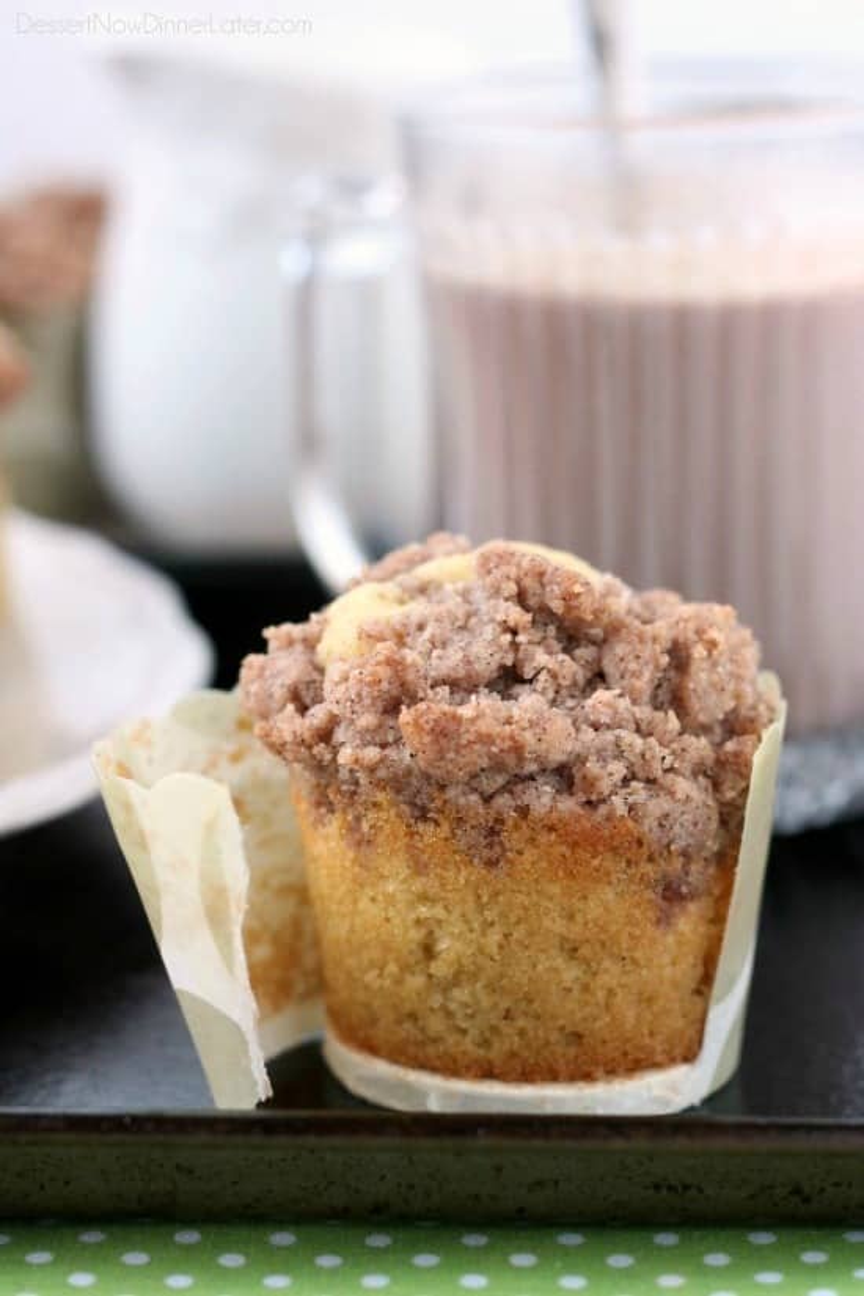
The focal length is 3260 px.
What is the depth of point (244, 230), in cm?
65.5
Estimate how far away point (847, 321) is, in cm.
53.0
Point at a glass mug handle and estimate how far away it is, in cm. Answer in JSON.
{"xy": [313, 310], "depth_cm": 60.3}
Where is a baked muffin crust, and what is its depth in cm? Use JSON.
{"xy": [520, 695], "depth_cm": 40.7}
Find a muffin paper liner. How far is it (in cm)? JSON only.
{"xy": [269, 943], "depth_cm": 44.1}
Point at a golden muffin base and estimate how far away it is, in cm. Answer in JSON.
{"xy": [509, 943], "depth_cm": 41.4}
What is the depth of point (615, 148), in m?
0.520
